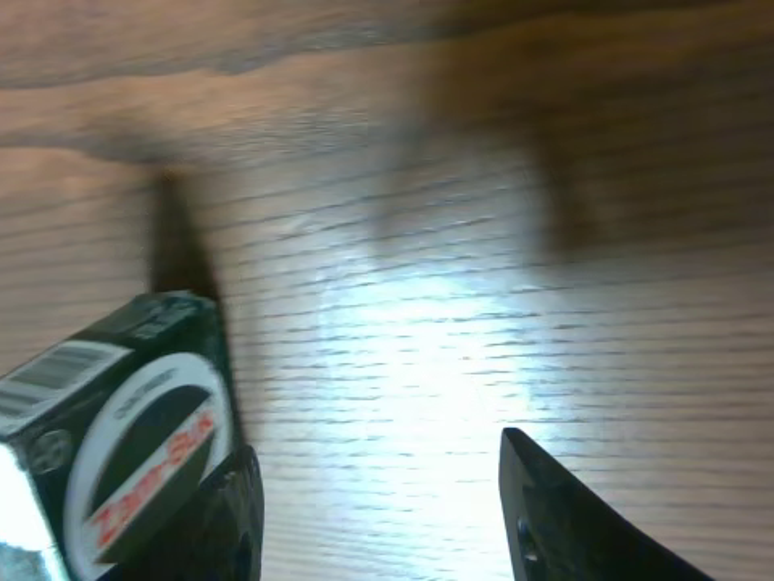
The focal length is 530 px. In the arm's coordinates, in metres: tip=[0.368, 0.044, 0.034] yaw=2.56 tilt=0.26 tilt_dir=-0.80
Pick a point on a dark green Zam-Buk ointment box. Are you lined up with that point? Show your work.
Dark green Zam-Buk ointment box: pixel (79, 449)
Spot straight below the gripper: (408, 360)
Gap right in the picture ≈ -0.055 m
Gap up in the picture ≈ 0.001 m
Picture right, in the arm's axes = (cos(yaw), sin(yaw)) = (cos(2.56), sin(2.56)) = (-0.836, 0.549)
Picture up, in the arm's axes = (-sin(yaw), cos(yaw)) = (-0.549, -0.836)
Move = gap right * picture right + gap up * picture up = -0.055 * (-0.836, 0.549) + 0.001 * (-0.549, -0.836) = (0.045, -0.031) m
Goal = tip + move = (0.368, 0.044) + (0.045, -0.031) = (0.413, 0.013) m
Length of the move = sqrt(0.045^2 + (-0.031)^2) = 0.055 m
Lined up (within 0.02 m)? 0.055 >= 0.02, so no
